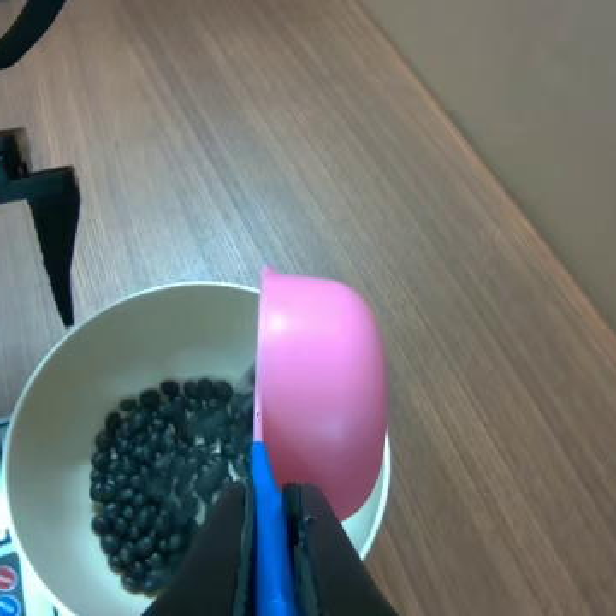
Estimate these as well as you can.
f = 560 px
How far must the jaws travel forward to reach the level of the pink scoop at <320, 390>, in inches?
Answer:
1.4
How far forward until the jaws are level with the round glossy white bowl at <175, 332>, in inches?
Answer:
7.8
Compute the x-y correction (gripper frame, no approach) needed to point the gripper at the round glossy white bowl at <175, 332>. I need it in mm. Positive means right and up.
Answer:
(-56, -68)
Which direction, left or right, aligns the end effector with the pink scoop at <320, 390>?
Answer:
right
